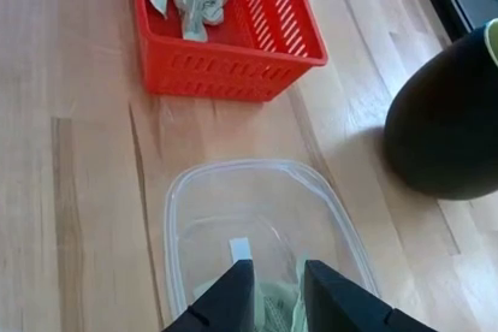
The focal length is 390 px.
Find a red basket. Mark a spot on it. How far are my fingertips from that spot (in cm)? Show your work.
Where the fingertips would meet: pixel (288, 282), depth ≈ 10.9 cm
Red basket: pixel (256, 72), depth ≈ 24.0 cm
Forward = object depth − fingertip depth = 24.0 − 10.9 = 13.1 cm
Right of the fingertips ≈ -0.7 cm
Down from the fingertips ≈ -10.5 cm
Straight-line distance = √(forward² + right² + down²) = √(13.1² + (-0.7)² + (-10.5)²) = 16.8 cm
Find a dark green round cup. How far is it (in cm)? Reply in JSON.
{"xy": [491, 107], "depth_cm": 22.4}
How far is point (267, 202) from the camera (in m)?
0.25
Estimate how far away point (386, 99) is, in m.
0.34
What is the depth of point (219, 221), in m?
0.23
